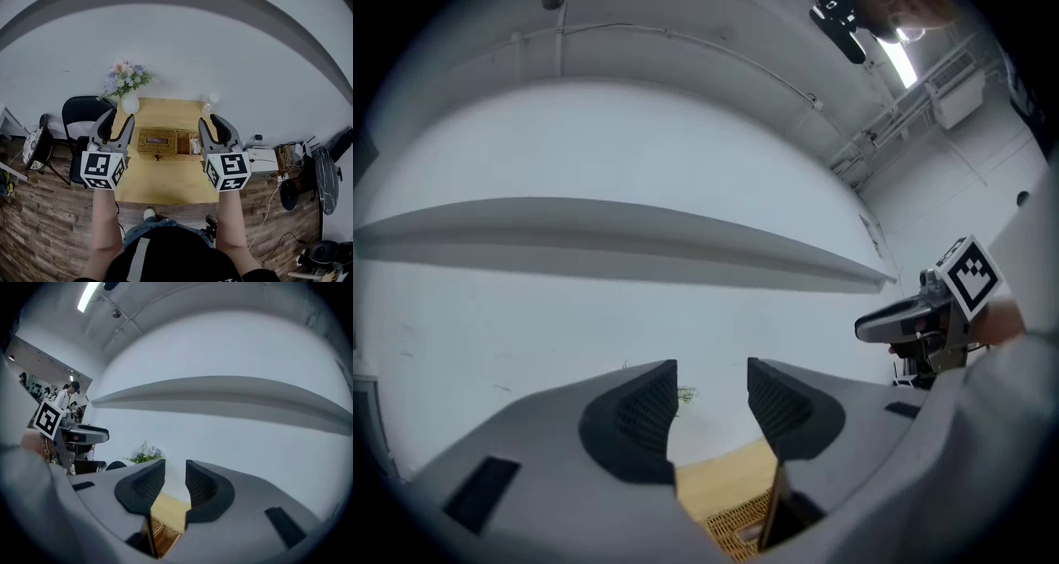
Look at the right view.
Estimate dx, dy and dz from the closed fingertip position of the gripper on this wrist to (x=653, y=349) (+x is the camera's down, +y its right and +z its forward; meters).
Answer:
(0.142, -0.164, 0.333)

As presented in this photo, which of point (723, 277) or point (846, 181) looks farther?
point (846, 181)

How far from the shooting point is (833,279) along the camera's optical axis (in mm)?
960

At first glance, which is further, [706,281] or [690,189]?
[706,281]

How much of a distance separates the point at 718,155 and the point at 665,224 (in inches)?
17.34

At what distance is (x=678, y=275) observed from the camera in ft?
1.80

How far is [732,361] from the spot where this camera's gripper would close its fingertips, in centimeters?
46.7

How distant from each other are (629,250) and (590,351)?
1.068 feet

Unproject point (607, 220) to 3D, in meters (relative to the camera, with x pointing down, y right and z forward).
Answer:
(-0.177, -0.300, 0.435)

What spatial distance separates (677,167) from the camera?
0.50 m

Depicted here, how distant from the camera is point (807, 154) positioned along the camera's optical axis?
1429 millimetres

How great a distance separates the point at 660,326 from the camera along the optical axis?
47.2 cm

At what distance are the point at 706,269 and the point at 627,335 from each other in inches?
13.48

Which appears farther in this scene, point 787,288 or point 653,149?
point 787,288

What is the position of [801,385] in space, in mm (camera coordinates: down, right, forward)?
(43, 38, 56)

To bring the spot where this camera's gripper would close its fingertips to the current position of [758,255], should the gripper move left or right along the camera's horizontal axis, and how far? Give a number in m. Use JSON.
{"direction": "right", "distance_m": 0.219}

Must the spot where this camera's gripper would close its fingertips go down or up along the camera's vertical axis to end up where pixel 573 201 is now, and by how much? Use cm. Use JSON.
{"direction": "up", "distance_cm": 25.9}

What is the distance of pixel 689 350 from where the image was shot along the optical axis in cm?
47.9

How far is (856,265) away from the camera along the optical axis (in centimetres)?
91.8

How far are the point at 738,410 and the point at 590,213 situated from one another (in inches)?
29.65

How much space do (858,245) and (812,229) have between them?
69.8cm

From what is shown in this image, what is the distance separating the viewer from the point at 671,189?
0.45m

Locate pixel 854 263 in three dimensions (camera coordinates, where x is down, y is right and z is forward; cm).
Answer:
(-10.9, 97.2, 88.7)

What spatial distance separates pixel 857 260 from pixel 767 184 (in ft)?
2.62

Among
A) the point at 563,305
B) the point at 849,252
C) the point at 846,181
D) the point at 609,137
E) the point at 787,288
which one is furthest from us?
the point at 846,181

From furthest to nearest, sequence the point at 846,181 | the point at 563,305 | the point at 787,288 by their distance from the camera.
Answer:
the point at 846,181 → the point at 787,288 → the point at 563,305

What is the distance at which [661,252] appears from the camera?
555 millimetres
